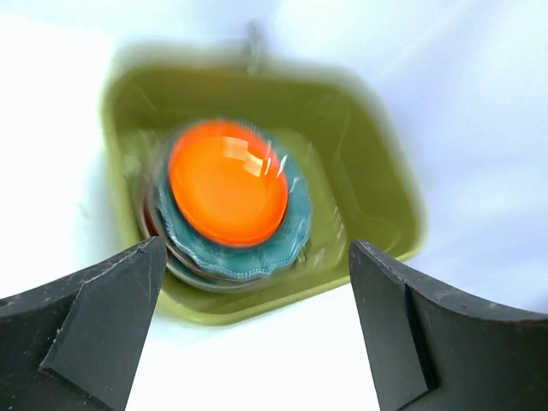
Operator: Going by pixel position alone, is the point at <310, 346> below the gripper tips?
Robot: Yes.
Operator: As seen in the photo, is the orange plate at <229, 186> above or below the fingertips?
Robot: The orange plate at <229, 186> appears above the fingertips in the photo.
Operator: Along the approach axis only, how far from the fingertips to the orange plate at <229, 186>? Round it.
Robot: The orange plate at <229, 186>: 21 cm.
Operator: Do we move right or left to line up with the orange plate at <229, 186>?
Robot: Left, that's it.
